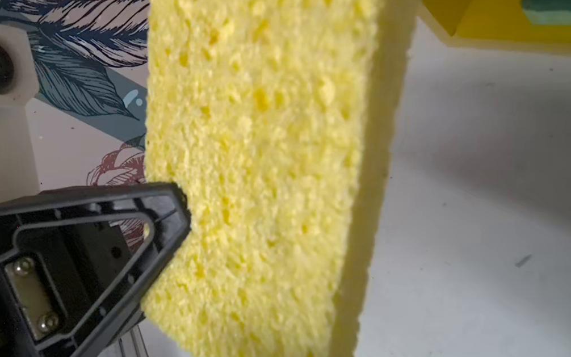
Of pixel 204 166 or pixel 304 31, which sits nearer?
pixel 304 31

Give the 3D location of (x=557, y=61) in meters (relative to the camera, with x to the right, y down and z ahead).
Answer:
(0.146, -0.060, 0.243)

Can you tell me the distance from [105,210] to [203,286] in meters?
0.044

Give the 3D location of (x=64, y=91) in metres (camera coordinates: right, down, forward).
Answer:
(-0.313, -0.115, 0.501)

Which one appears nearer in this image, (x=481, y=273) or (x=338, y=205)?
(x=338, y=205)

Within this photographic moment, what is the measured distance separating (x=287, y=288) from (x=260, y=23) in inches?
2.35

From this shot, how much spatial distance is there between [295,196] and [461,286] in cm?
17.6

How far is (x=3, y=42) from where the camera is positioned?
14.8 cm

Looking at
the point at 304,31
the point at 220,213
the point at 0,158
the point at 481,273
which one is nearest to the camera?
the point at 304,31

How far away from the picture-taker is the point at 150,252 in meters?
0.123

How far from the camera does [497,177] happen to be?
0.240 m

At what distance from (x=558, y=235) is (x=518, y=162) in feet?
0.141

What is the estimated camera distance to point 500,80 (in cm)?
26.1

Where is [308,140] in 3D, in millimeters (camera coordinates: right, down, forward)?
(4, -8, 87)

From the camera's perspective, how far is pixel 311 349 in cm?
9.3

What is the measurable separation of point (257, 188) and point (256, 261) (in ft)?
0.061

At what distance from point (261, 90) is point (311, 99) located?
0.015 meters

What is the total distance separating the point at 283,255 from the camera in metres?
0.096

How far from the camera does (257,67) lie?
9.4 cm

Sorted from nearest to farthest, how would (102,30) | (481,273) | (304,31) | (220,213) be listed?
(304,31) → (220,213) → (481,273) → (102,30)

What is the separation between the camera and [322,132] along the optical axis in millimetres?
85

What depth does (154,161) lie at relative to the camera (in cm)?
12.5
